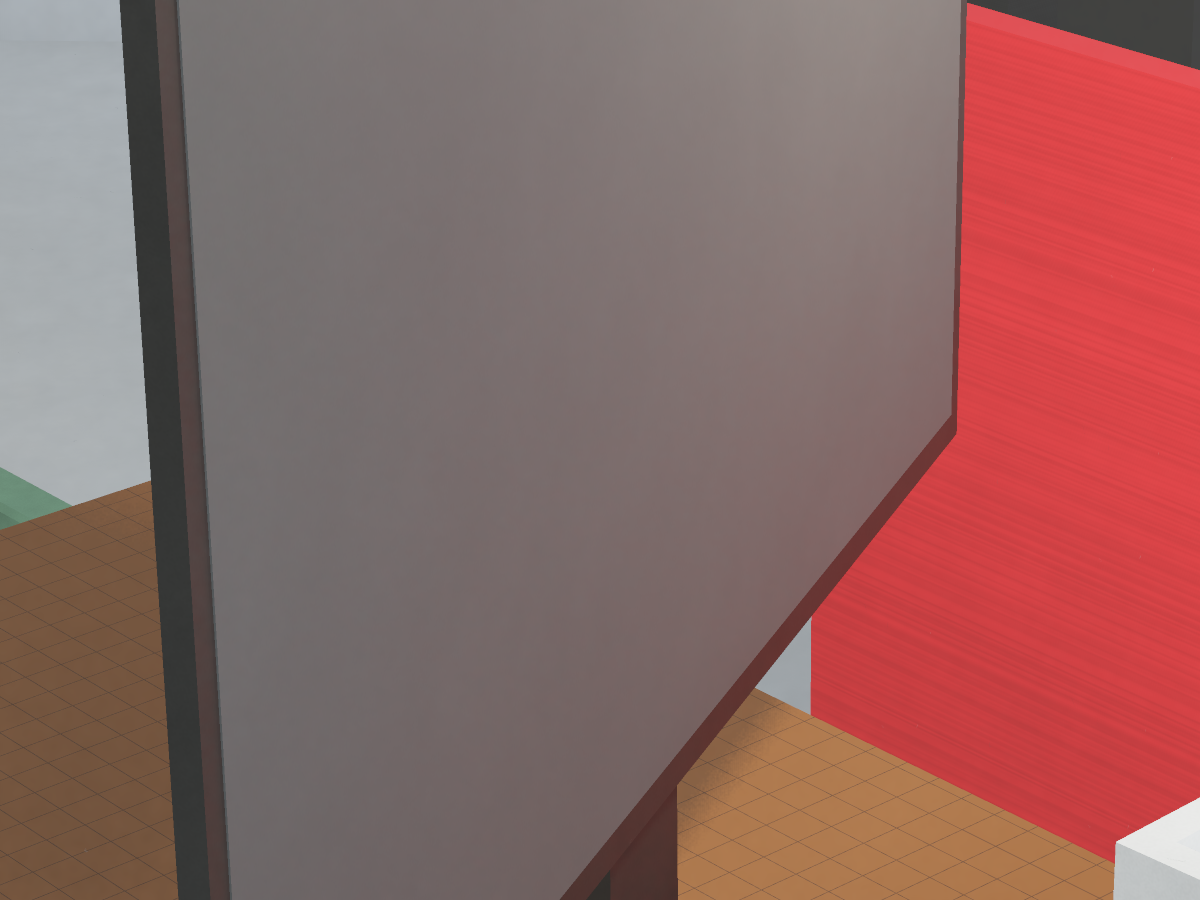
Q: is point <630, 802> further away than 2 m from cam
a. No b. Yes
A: a.
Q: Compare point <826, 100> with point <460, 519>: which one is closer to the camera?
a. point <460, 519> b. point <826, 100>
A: a.
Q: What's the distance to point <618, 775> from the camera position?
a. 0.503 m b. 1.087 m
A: b.
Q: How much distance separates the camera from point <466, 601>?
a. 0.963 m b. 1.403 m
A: a.
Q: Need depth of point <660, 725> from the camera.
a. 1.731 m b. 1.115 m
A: b.
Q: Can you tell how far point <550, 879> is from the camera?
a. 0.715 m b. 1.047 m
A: b.
